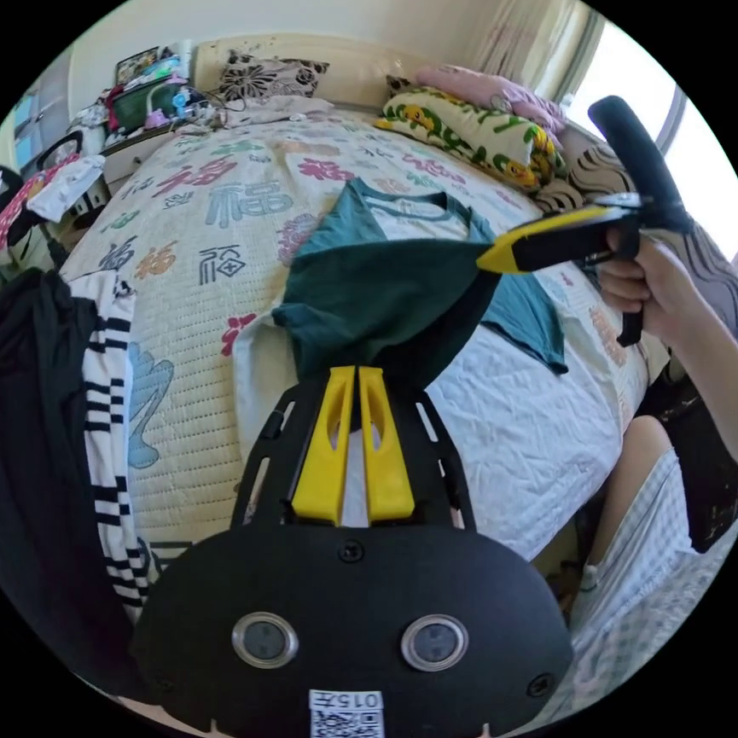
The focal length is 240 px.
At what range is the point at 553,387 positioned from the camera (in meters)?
0.282

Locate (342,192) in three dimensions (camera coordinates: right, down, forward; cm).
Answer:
(-4.4, -31.0, 35.2)

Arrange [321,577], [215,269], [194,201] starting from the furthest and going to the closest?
[194,201]
[215,269]
[321,577]

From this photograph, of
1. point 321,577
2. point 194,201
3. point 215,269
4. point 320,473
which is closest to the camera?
point 321,577

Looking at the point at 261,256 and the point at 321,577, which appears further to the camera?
the point at 261,256

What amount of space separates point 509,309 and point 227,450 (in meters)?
0.400

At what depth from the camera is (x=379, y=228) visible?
320mm

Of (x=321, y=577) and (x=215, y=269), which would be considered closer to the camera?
(x=321, y=577)

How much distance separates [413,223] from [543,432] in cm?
38.2

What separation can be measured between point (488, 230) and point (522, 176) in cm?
85.3

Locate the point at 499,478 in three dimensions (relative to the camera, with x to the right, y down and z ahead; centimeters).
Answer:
(13.3, 11.1, 21.0)

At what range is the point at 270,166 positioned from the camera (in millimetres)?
400

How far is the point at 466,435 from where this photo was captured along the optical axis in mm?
226

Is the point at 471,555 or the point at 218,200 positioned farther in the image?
the point at 218,200

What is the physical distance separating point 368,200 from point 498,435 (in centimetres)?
43.4

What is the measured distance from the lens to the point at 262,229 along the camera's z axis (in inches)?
11.50

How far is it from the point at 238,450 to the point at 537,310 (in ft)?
1.523

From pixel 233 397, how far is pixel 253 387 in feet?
0.068

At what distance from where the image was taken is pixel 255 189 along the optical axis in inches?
13.48

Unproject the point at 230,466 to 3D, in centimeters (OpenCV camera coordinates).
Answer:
(-11.3, 8.1, 16.9)

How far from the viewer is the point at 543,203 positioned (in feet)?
2.639

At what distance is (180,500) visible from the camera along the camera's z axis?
0.472 feet

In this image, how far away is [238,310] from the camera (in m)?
0.229
